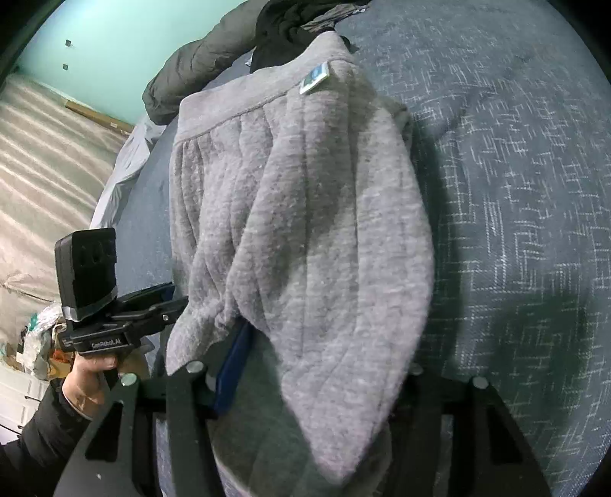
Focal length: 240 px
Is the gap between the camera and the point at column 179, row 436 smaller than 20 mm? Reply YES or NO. NO
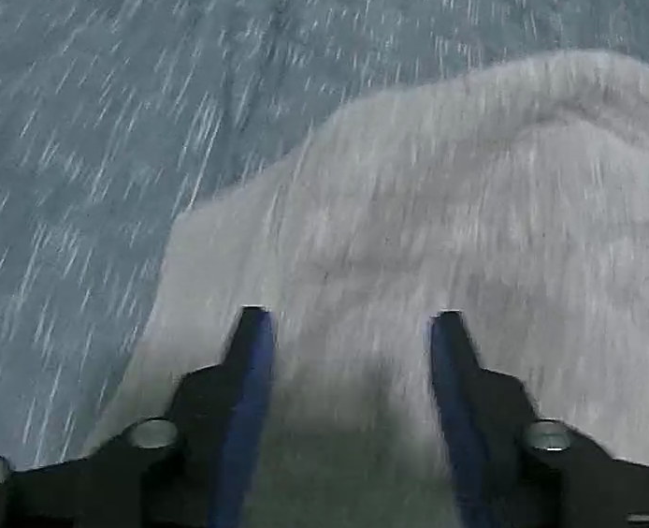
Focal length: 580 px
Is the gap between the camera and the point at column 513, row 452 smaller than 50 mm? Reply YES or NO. NO
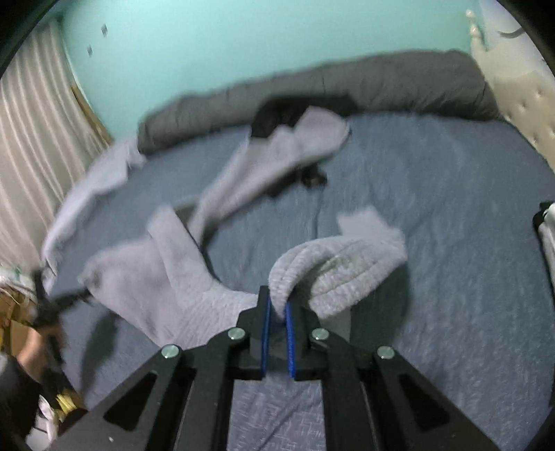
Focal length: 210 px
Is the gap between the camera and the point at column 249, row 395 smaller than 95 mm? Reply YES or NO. NO
